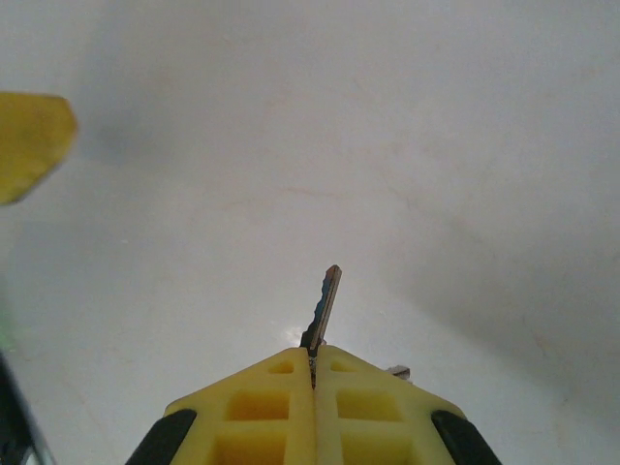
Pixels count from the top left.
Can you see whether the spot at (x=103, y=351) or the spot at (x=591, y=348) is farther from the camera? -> The spot at (x=103, y=351)
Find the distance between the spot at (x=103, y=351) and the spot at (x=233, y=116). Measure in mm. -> 172 mm
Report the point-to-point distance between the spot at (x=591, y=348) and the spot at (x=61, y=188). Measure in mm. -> 334 mm
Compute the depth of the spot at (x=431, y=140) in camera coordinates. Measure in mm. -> 143 mm
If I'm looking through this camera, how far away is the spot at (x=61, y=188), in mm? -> 290 mm
